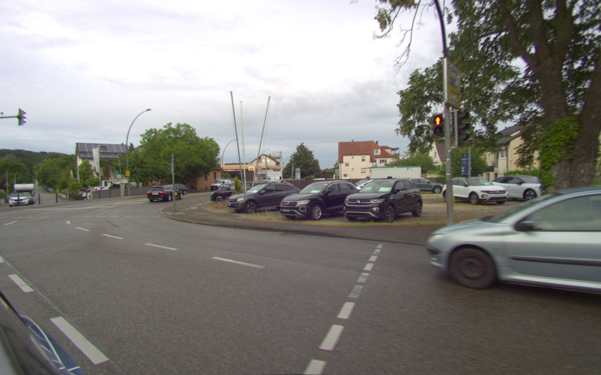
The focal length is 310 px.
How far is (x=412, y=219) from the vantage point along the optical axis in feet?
39.2

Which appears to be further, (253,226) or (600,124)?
(253,226)

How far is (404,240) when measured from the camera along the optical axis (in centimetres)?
802

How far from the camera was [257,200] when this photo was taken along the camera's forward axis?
16.2 metres

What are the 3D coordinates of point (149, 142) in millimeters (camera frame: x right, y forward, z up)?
(-21309, 45603, 6308)

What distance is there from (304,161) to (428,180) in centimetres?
3794

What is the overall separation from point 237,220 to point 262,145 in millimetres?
8007

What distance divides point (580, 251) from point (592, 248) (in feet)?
0.38

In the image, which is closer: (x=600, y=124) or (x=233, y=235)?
(x=600, y=124)

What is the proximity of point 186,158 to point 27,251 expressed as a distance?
126 ft

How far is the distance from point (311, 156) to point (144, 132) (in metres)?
34.0

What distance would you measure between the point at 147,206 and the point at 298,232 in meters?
18.8

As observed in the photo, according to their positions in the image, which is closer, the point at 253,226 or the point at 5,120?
the point at 253,226

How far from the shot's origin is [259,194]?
1624 cm

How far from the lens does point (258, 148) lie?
20.4 metres

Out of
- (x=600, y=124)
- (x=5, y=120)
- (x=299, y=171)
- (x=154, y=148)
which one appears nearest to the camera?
(x=600, y=124)

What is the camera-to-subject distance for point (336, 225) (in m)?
10.8

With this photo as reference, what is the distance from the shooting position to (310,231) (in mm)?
9838

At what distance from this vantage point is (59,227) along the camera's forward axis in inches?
512

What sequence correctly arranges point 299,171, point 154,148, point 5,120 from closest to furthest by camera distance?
point 5,120 → point 154,148 → point 299,171

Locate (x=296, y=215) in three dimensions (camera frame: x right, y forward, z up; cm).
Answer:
(4, 1217, -111)

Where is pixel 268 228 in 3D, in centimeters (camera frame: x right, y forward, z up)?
(-98, 1095, -145)

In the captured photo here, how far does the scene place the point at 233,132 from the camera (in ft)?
64.4
